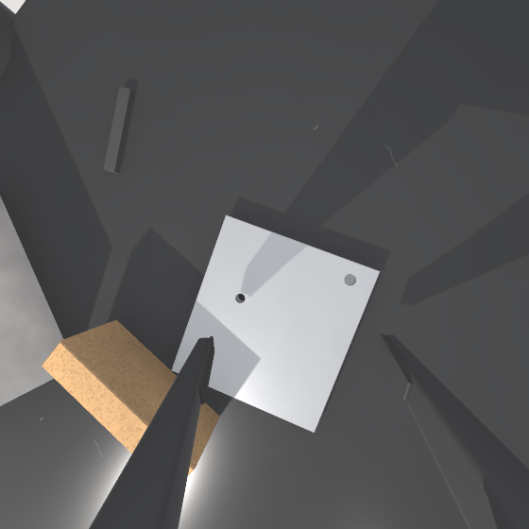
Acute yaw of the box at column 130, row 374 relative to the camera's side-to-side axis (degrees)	41
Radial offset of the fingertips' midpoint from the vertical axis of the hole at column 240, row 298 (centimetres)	4.6
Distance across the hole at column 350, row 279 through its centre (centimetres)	0.8
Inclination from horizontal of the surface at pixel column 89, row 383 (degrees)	0
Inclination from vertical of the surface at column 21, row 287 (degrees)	0
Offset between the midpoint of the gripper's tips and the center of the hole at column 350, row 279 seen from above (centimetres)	5.1
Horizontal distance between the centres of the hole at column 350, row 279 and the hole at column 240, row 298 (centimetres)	7.6
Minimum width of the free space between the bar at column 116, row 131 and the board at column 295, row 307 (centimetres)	9.2
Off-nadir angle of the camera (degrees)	8
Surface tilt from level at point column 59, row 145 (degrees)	0
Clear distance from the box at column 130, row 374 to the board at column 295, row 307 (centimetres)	0.6
